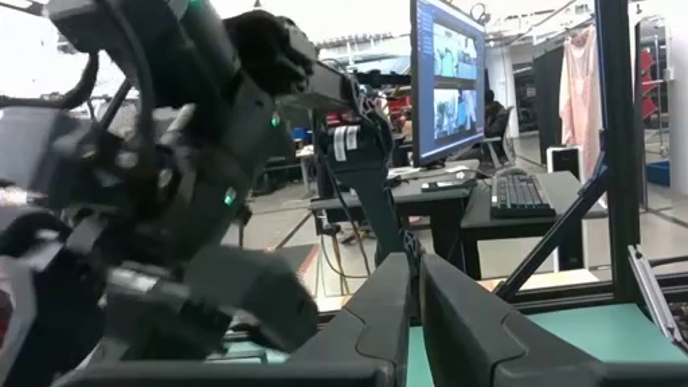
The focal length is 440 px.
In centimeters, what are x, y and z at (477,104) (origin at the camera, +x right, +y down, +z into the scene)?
(45.7, -30.4, 145.5)

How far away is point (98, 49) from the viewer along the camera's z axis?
7.94 inches

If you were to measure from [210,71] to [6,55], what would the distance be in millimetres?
5085

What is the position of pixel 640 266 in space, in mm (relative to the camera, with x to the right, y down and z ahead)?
(464, 115, 644)

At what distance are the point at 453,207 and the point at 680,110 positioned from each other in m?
3.570

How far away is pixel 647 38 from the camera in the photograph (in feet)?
13.258

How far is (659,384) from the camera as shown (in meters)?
0.033

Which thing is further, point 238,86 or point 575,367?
point 238,86

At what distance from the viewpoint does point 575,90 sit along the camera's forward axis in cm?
350.2

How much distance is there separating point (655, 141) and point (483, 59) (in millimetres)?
3964

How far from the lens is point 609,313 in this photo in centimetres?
66.1

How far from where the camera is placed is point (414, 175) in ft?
4.647

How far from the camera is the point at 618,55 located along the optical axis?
0.608 meters

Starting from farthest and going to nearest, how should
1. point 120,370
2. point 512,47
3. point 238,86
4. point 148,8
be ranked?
1. point 512,47
2. point 238,86
3. point 148,8
4. point 120,370

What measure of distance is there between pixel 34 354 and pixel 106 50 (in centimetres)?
14.4

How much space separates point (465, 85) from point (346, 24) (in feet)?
10.816

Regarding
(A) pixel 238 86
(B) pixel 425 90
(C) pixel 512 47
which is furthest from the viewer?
(C) pixel 512 47

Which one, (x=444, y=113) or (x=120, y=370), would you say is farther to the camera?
(x=444, y=113)

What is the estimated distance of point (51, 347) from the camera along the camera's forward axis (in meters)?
0.216

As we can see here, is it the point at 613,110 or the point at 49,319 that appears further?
the point at 613,110

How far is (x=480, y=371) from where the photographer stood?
61mm

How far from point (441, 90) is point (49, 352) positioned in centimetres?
107.1

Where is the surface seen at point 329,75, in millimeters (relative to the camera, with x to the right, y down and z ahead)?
(-12, -110, 409)
